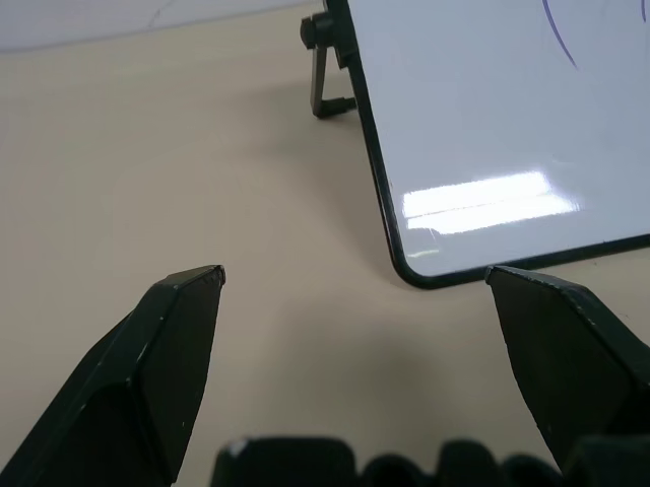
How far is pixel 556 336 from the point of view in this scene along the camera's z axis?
0.075m

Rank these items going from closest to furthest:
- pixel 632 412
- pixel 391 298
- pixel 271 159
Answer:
pixel 632 412, pixel 391 298, pixel 271 159

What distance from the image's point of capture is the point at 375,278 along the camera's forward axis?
0.163 meters

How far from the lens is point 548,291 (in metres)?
0.077

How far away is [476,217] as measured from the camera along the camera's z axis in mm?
159

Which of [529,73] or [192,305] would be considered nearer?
[192,305]

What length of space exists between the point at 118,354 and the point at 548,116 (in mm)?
177

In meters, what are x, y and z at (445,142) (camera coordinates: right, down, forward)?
(0.049, -0.042, 0.164)

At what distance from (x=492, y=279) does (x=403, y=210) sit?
2.44 inches

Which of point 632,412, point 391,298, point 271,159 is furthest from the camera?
point 271,159

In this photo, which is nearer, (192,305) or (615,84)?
(192,305)

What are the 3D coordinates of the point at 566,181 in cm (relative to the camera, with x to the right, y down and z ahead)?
(9.8, -2.6, 16.1)

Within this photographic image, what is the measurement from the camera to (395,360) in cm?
12.6

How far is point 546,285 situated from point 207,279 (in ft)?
0.233

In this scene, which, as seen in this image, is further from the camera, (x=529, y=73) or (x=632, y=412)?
(x=529, y=73)

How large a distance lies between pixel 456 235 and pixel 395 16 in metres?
0.099

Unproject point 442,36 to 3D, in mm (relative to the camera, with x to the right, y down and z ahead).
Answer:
(50, -90, 171)

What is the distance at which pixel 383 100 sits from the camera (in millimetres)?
167

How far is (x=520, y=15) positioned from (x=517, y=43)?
0.043 ft

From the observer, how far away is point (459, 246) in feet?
0.514

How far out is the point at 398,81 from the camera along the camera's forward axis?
16.8cm

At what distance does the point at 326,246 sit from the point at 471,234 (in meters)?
0.059

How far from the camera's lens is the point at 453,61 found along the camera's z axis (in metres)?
0.169
